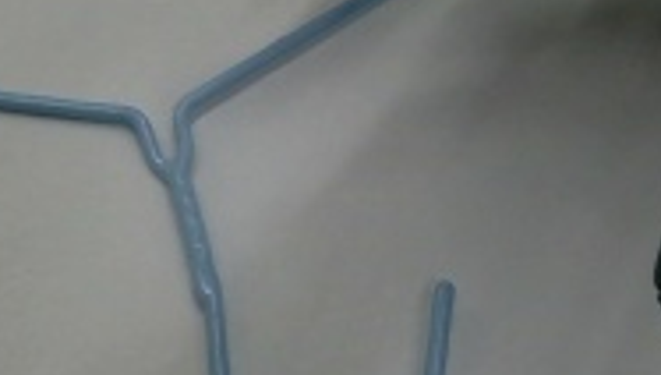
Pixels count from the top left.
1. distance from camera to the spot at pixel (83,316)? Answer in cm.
16.1
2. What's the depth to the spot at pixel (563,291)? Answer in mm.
189
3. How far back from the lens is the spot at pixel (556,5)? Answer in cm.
24.5
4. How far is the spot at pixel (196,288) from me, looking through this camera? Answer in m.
0.170
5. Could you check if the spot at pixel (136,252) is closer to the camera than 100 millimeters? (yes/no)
No
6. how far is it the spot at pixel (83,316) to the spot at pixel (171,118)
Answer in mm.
58
